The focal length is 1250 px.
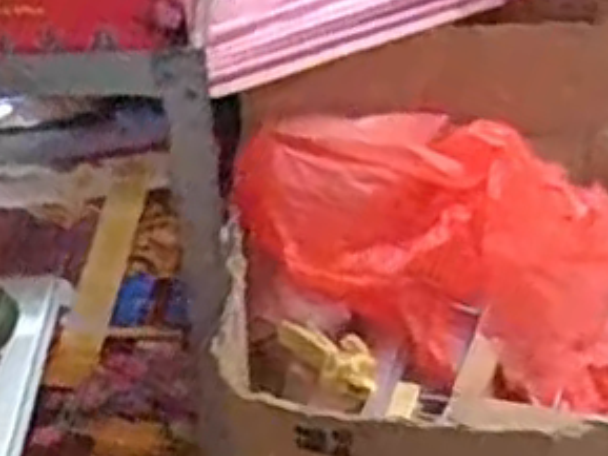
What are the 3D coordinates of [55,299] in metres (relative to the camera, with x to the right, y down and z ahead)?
(-0.206, 0.059, 1.030)

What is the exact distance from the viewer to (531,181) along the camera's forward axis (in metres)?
1.170

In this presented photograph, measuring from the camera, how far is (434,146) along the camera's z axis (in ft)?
3.883

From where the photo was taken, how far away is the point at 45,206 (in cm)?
188.3

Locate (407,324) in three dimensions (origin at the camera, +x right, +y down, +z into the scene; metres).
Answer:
(0.097, 0.091, 1.183)

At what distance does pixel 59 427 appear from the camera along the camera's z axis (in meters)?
1.403

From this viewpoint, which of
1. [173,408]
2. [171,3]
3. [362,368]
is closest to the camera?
[171,3]

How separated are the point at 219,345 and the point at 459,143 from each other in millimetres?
313

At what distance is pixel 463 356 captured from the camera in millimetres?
1174

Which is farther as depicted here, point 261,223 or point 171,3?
point 261,223

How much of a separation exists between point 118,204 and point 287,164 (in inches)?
29.80

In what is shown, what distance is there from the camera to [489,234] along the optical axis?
1174 millimetres

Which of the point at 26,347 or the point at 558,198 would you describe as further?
the point at 558,198

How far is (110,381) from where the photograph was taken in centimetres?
148.9

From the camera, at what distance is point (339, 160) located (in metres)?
1.180

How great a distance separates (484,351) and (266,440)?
0.251m

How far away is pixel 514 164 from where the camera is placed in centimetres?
116.8

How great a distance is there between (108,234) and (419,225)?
26.98 inches

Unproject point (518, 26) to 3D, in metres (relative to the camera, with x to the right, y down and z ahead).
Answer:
(0.212, -0.199, 1.272)

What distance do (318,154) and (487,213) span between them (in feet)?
0.542

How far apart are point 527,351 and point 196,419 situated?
0.464m

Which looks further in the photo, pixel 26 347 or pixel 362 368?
pixel 362 368

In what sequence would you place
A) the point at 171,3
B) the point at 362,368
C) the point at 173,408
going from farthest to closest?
the point at 173,408
the point at 362,368
the point at 171,3
